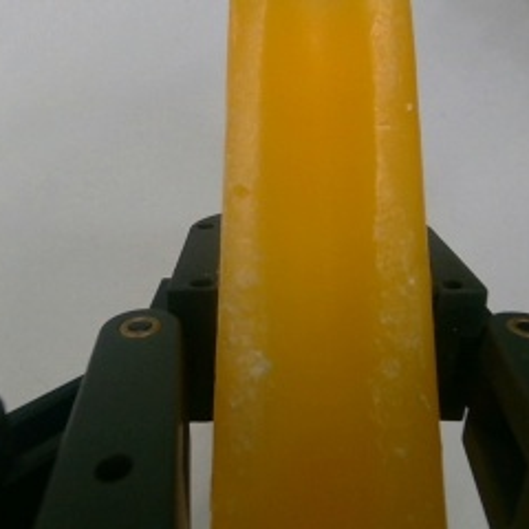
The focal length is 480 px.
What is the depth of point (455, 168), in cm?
21.8
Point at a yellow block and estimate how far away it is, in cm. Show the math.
Pixel: (325, 400)
Edges: (223, 264), (426, 264)
Size in pixels = 426 - 223 = 203 px
Physical size ≈ 3.2 cm
Depth = focal length · physical size / size in pixels = 480 · 3.2 / 203 = 7.6 cm
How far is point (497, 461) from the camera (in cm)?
7.3
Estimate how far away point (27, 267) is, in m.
0.181
